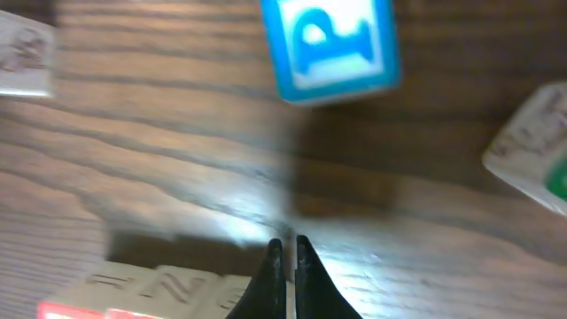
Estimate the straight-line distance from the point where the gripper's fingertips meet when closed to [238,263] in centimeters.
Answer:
3.0

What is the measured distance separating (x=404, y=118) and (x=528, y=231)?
0.182 feet

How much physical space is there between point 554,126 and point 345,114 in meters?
0.055

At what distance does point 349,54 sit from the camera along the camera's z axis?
0.229 ft

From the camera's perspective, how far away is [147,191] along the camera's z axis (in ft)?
0.401

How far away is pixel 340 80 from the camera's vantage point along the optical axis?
71mm

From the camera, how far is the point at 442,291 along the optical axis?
10.3 centimetres

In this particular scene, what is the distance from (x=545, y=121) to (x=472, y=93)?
0.83 inches

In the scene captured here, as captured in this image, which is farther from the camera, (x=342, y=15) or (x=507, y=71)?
(x=507, y=71)

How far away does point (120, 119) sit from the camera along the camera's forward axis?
12.0cm

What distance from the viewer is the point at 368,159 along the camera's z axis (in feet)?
0.334

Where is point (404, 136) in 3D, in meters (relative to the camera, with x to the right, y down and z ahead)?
(0.042, -0.007, 0.098)

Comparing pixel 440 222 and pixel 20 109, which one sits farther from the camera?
pixel 20 109

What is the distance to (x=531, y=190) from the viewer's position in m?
0.080

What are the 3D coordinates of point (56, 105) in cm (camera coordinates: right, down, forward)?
(-9.9, -2.3, 12.5)

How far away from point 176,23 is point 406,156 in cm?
9.8

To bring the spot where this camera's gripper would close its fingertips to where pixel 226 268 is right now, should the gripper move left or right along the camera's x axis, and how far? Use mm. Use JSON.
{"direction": "left", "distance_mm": 22}

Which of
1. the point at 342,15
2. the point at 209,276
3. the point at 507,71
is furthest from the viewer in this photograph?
the point at 209,276

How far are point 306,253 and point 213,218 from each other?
0.166 ft

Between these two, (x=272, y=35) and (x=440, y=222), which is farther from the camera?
(x=440, y=222)

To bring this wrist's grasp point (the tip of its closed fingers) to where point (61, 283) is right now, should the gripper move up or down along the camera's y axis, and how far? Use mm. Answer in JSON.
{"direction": "down", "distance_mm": 27}

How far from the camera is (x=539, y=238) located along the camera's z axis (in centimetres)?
9.4

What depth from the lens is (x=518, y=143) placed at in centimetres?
8.1

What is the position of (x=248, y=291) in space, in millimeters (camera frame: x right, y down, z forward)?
(-7, 30, 64)

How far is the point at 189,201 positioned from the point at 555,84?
0.129 meters

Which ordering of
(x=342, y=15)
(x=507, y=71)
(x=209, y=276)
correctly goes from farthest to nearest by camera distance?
(x=209, y=276) > (x=507, y=71) > (x=342, y=15)

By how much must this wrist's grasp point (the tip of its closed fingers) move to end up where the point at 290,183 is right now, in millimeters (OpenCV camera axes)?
(4, -25, 14)
